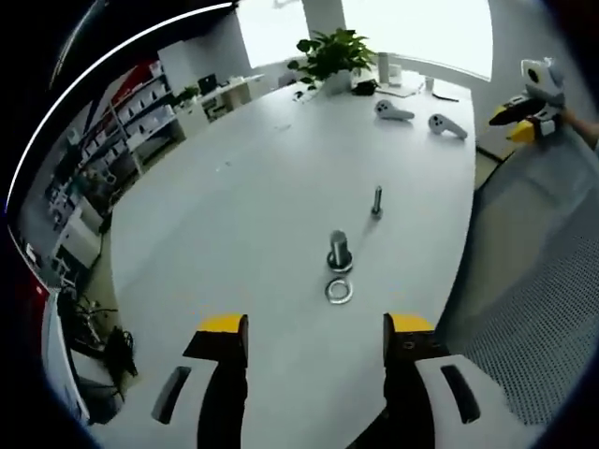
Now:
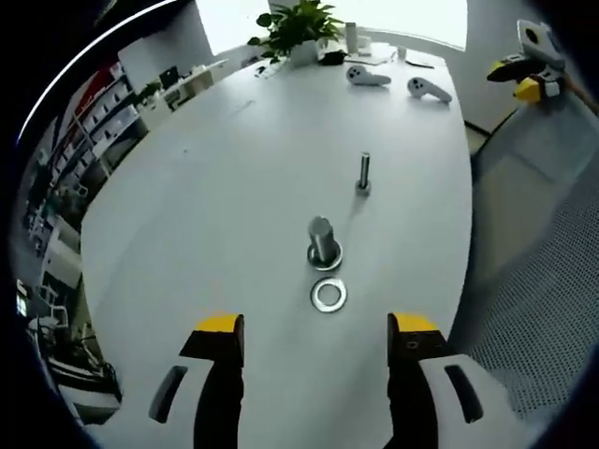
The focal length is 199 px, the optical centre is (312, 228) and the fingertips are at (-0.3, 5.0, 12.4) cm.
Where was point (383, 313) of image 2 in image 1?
[380, 311]
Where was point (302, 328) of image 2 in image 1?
[315, 315]
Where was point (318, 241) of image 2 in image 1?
[336, 248]
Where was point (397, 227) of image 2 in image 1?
[400, 246]
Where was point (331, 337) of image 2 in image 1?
[338, 324]
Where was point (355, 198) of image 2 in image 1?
[369, 219]
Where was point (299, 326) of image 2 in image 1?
[313, 313]
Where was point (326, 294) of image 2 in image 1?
[337, 290]
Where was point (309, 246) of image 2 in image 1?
[329, 251]
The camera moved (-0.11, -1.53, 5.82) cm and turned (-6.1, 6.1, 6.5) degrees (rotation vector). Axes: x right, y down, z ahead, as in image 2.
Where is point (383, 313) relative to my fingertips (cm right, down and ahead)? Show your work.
In image 1: (380, 311)
Lens distortion: noticeable, but triangulation still works here
Corrected for the turn = (380, 311) rotated by (6.1, -6.1, -6.5) degrees = (362, 279)
Shift in y = 279 - 313 = -34 px
Pixels from centre = 279 - 228 = 51 px
Depth = (focal length × move down - pixels from centre × move ahead) / shift = (199 × (-1.53) - 51 × 5.82) / (-34) = (-304.47 - 296.82) / (-34) = -601.29 / (-34) = 17.7 cm
Right of the camera ≈ 7.1 cm
Down from the camera ≈ 8.6 cm
From the fingertips = (right, down, depth) - fingertips = (7.1, 8.6, 17.7) - (-0.3, 5.0, 12.4) = (7.4, 3.6, 5.3) cm
Between the fingers? no
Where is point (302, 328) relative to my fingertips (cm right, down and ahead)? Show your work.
In image 1: (315, 315)
Lens distortion: small
Corrected for the turn = (315, 315) rotated by (6.1, -6.1, -6.5) degrees = (302, 291)
Shift in y = 291 - 328 = -37 px
Pixels from centre = 291 - 228 = 63 px
Depth = (focal length × move down - pixels from centre × move ahead) / shift = (199 × (-1.53) - 63 × 5.82) / (-37) = (-304.47 - 366.66) / (-37) = -671.13 / (-37) = 18.1 cm
Right of the camera ≈ -1.0 cm
Down from the camera ≈ 10.1 cm
From the fingertips = (right, down, depth) - fingertips = (-1.0, 10.1, 18.1) - (-0.3, 5.0, 12.4) = (-0.7, 5.1, 5.7) cm
Between the fingers? no
